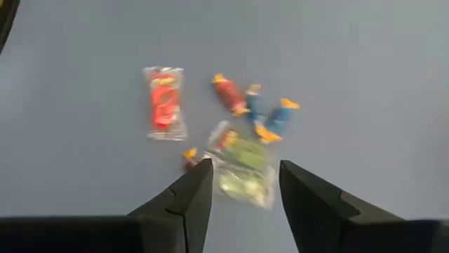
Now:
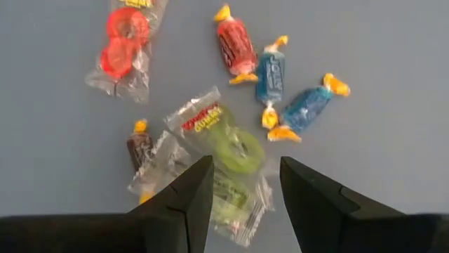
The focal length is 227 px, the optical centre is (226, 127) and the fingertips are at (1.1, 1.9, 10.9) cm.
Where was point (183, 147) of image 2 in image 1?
[219, 158]
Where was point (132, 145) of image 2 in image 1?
[189, 165]
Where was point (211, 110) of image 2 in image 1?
[228, 133]
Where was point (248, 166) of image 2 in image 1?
[258, 160]
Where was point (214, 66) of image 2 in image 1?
[220, 108]
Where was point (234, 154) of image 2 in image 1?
[249, 155]
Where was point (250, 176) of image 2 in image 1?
[260, 166]
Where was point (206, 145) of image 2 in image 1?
[233, 153]
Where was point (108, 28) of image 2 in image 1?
[153, 100]
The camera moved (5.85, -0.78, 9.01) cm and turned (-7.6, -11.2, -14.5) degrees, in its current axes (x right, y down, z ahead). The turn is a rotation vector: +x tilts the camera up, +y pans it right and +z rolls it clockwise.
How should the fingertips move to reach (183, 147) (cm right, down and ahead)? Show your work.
In image 1: (219, 158)
Lens distortion: small
Without the rotation = (219, 158) rotated by (7.6, 11.2, 14.5) degrees = (259, 131)
Disparity in x = 259 - 183 = 76 px
Pixels from centre = 259 - 226 = 33 px
Depth = (focal length * move right - pixels from centre * move ahead) / disparity = (227 * 5.85 - 33 * 9.01) / 76 = (1327.95 - 297.33) / 76 = 1030.62 / 76 = 13.6 cm
Right of the camera = (x - centre x) * depth / focal length = (183 - 226) * 13.6 / 227 = -2.6 cm
Down from the camera = (y - centre y) * depth / focal length = (147 - 127) * 13.6 / 227 = 1.2 cm
Offset = (right, down, depth) - fingertips = (-2.6, 1.2, 13.6) - (1.1, 1.9, 10.9) = (-3.7, -0.7, 2.7) cm
Between the fingers? no
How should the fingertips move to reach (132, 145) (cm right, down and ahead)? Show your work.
In image 1: (189, 165)
Lens distortion: small
Without the rotation = (189, 165) rotated by (7.6, 11.2, 14.5) degrees = (229, 130)
Disparity in x = 229 - 132 = 97 px
Pixels from centre = 229 - 226 = 3 px
Depth = (focal length * move right - pixels from centre * move ahead) / disparity = (227 * 5.85 - 3 * 9.01) / 97 = (1327.95 - 27.03) / 97 = 1300.92 / 97 = 13.4 cm
Right of the camera = (x - centre x) * depth / focal length = (132 - 226) * 13.4 / 227 = -5.5 cm
Down from the camera = (y - centre y) * depth / focal length = (145 - 127) * 13.4 / 227 = 1.1 cm
Offset = (right, down, depth) - fingertips = (-5.5, 1.1, 13.4) - (1.1, 1.9, 10.9) = (-6.6, -0.8, 2.5) cm
Between the fingers? no
